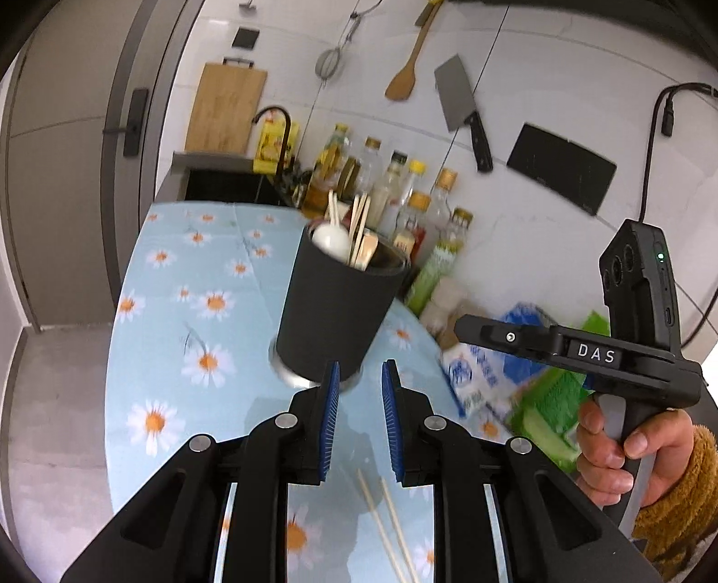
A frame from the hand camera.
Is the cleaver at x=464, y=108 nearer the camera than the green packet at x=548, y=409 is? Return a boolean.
False
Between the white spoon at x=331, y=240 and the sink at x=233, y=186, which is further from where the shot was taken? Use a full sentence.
Out of the sink at x=233, y=186 and the white spoon at x=331, y=240, the one further from the camera is the sink.
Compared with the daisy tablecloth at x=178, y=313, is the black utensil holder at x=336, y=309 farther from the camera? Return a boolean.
False
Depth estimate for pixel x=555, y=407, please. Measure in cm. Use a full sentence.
The distance from the camera to pixel x=555, y=407 is 29.0 centimeters.
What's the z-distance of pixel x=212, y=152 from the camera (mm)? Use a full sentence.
Along the camera's viewing axis, pixel x=212, y=152 is 906 millimeters out.
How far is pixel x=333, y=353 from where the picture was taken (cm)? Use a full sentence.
The z-distance from the camera to pixel x=333, y=353 is 27.8 centimeters.
